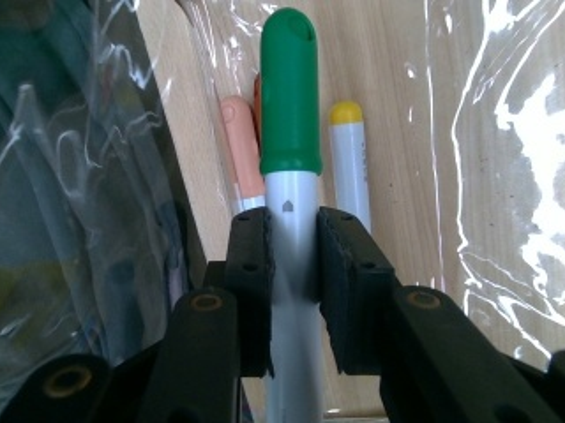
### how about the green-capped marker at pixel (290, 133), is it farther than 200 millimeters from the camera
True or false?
False.

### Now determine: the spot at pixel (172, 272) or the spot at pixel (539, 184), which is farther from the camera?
The spot at pixel (172, 272).

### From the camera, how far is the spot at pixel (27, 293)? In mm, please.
203 millimeters.

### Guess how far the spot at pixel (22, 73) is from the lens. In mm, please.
217 millimeters.

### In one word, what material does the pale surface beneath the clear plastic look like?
Wood

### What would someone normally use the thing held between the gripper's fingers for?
It's a marker, normally used for writing or drawing.

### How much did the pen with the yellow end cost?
The photo can't show what it cost, so I can't tell.

